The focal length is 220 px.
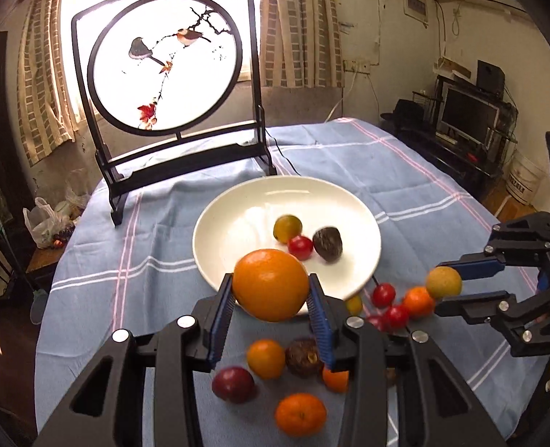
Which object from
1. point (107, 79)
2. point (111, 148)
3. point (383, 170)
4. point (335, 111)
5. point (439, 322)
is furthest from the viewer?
point (335, 111)

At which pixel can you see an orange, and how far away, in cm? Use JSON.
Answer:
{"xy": [270, 284], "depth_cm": 9.7}

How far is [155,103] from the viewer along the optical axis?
328 mm

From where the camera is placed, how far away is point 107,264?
0.28m

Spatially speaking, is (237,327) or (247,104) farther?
(247,104)

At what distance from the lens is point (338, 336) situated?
2.90 inches

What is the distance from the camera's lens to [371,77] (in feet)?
3.46

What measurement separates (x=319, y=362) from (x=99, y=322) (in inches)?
11.00

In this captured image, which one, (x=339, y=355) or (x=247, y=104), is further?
(x=247, y=104)

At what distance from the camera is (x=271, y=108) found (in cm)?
106.8

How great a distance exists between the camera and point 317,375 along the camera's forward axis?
180mm

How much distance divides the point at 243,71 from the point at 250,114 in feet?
0.79

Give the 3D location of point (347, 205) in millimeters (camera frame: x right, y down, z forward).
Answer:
(116, -29, 344)

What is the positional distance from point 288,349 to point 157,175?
41.1 centimetres

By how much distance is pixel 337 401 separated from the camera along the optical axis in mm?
156

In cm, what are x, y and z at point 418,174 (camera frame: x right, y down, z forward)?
(35.1, -11.9, 45.2)

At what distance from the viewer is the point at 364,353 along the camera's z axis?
0.06 metres

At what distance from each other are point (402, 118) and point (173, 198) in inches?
50.68
